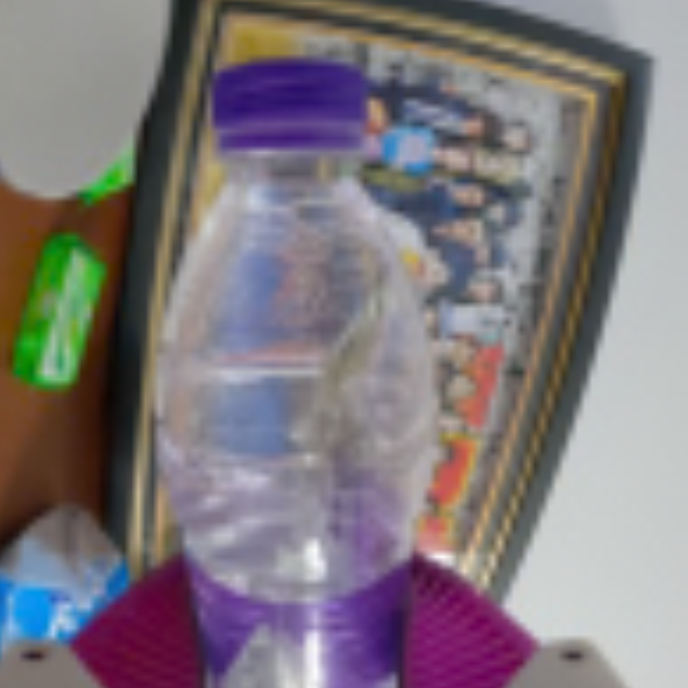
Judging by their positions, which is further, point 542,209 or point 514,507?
point 514,507

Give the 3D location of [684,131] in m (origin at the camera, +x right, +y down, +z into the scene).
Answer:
(0.287, -0.173, 0.438)

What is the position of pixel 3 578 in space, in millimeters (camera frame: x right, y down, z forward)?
(-192, 137, 298)

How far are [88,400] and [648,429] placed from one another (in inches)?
18.36

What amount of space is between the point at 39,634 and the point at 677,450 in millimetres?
535

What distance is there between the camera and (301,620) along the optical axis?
4.23 inches

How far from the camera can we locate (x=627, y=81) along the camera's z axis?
1.231 ft

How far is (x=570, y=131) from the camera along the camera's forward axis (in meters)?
0.409

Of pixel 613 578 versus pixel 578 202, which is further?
pixel 613 578

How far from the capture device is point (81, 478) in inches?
16.82

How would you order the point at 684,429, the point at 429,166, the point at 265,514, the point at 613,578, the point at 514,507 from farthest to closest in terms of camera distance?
1. the point at 613,578
2. the point at 684,429
3. the point at 514,507
4. the point at 429,166
5. the point at 265,514

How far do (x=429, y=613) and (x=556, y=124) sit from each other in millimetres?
387

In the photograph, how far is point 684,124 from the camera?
1.432 feet

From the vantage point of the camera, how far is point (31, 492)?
354mm

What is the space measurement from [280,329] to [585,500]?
514mm

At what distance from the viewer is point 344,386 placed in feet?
0.312

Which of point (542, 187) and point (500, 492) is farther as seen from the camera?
point (500, 492)

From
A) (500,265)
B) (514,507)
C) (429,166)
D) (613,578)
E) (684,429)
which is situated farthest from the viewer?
(613,578)

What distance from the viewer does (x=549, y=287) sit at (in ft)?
1.451

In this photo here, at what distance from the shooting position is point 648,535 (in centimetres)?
53.3

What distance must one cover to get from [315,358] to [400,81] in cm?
35.1

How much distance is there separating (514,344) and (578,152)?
5.93 inches

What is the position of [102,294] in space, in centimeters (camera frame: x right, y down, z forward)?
(-16.2, -3.3, 39.6)
